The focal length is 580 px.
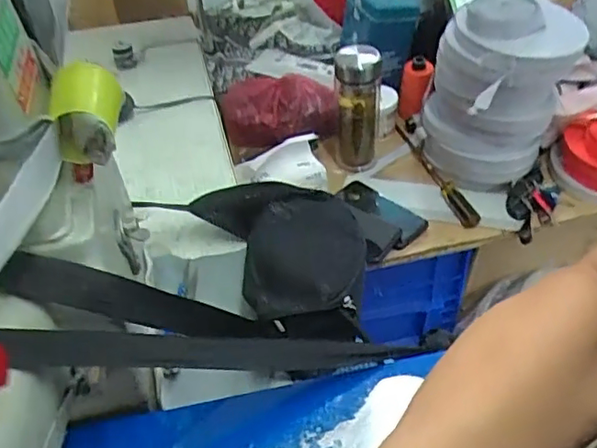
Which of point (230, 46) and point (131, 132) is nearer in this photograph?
point (131, 132)

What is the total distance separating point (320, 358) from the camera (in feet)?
1.25

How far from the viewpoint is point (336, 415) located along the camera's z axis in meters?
0.39

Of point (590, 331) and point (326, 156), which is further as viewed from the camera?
point (326, 156)

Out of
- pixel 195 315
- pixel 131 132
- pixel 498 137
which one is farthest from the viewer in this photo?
pixel 498 137

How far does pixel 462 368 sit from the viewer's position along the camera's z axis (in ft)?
0.98

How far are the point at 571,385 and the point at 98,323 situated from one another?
259 millimetres

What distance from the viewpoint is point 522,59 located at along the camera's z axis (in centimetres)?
82.8

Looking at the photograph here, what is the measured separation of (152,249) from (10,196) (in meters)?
0.25

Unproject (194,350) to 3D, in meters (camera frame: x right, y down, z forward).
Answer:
(-0.062, 0.075, 0.345)

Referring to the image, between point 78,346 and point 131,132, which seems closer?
point 78,346

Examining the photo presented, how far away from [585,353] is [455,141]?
2.304 ft

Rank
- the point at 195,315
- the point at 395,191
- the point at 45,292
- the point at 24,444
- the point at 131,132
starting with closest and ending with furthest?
the point at 24,444 → the point at 45,292 → the point at 195,315 → the point at 131,132 → the point at 395,191

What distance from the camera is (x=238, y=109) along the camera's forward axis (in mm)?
1091

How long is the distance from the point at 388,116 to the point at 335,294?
0.71 meters

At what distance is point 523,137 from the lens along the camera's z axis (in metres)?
0.93

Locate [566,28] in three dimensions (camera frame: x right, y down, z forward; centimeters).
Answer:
(39.0, -28.4, 84.7)

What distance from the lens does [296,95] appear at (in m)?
1.10

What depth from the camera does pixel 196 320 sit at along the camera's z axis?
0.38 meters

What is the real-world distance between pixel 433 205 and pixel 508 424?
726mm

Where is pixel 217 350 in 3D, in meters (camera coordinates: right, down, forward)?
(-0.049, 0.077, 0.352)

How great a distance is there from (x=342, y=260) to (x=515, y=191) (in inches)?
23.54

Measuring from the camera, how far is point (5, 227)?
307 mm
